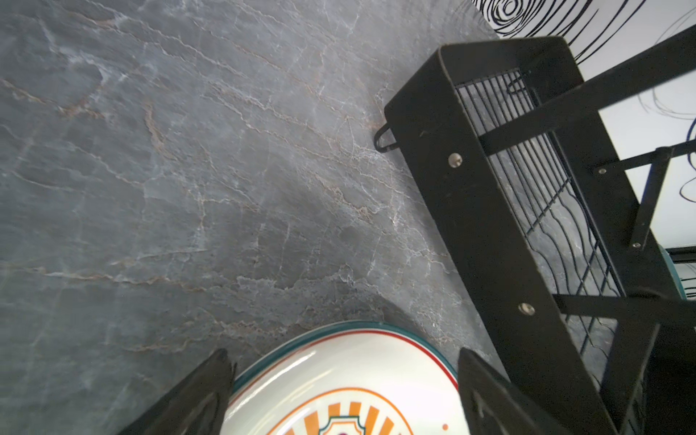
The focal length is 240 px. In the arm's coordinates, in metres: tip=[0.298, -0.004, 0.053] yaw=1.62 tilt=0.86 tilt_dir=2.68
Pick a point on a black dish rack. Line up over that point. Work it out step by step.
Black dish rack: pixel (471, 211)
Where the gripper would land: (313, 346)
Error right in the picture ≈ 0.088 m
Error up in the picture ≈ 0.068 m
Picture right, in the arm's axes = (cos(yaw), sin(yaw)) = (cos(1.62), sin(1.62)) = (-0.049, 0.999)
Picture up, in the arm's axes = (-sin(yaw), cos(yaw)) = (-0.999, -0.049)
Move = error right × picture right + error up × picture up = 0.088 × (-0.049, 0.999) + 0.068 × (-0.999, -0.049) = (-0.072, 0.085) m
Goal = tip + move = (0.298, -0.004) + (-0.072, 0.085) = (0.226, 0.081) m
Length of the move = √((-0.072)² + 0.085²) = 0.111 m
Lined up before the move (within 0.02 m)? 0.111 ≥ 0.02, so no
